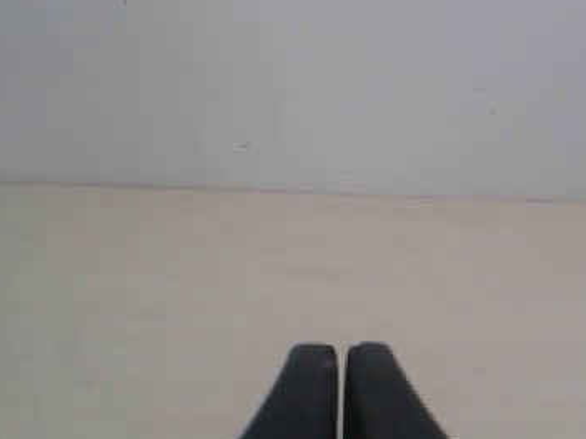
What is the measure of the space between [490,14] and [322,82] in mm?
140

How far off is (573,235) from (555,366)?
17.3cm

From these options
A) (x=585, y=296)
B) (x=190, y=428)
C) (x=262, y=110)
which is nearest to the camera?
(x=190, y=428)

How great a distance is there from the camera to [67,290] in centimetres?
56.6

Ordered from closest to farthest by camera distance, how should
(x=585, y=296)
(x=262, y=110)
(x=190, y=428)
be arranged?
(x=190, y=428)
(x=585, y=296)
(x=262, y=110)

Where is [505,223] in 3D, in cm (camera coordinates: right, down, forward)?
(17.0, 0.3, 64.9)

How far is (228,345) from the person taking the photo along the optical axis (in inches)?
19.99

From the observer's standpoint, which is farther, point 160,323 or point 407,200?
point 407,200

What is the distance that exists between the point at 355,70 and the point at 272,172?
11.6cm

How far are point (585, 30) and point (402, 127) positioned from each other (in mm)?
159

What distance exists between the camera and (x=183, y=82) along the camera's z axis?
2.166 ft

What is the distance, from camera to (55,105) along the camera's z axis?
0.682m

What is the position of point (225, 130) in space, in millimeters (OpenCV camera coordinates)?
(-56, -74, 680)

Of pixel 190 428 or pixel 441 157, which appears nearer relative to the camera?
pixel 190 428

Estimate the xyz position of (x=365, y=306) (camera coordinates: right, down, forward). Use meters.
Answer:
(0.048, 0.057, 0.542)

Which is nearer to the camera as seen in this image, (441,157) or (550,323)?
(550,323)

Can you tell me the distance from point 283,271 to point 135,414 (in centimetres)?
16.5

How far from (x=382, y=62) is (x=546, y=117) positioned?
141 millimetres

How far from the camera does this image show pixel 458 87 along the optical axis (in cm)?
64.0

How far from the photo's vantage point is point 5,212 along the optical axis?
0.670 meters

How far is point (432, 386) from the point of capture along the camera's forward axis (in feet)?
1.541

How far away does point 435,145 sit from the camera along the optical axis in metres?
0.669

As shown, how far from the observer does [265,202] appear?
0.684 metres
